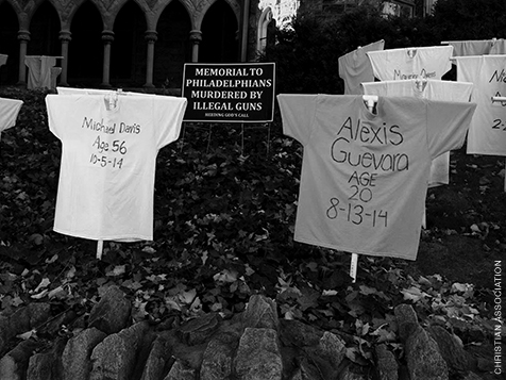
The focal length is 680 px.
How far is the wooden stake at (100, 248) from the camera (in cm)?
557.0
